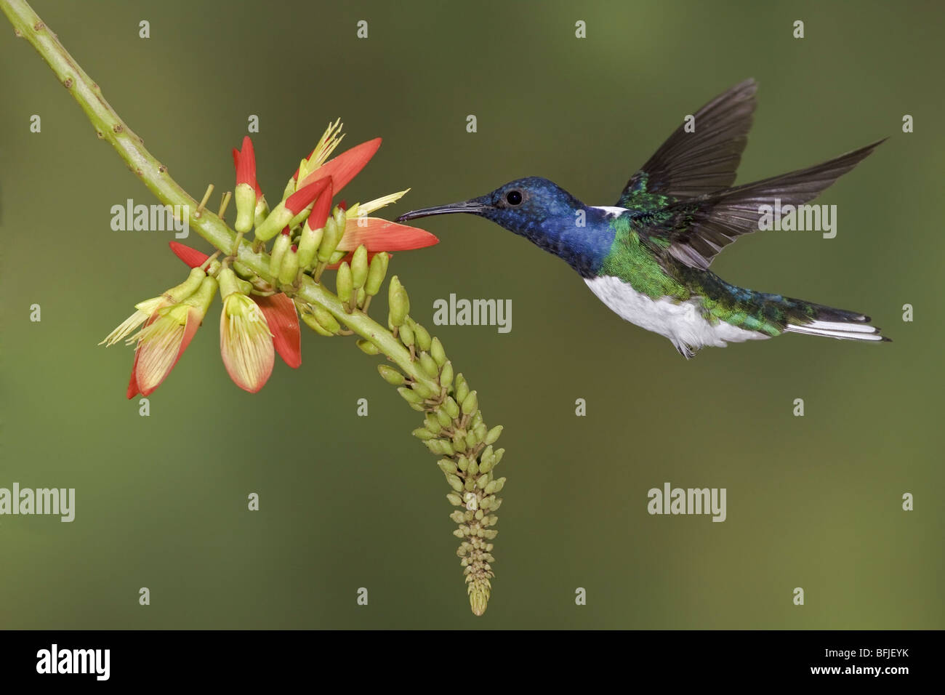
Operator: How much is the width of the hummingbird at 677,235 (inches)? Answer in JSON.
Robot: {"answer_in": 2.1}
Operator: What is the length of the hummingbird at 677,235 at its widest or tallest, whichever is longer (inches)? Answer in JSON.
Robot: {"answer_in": 4.4}
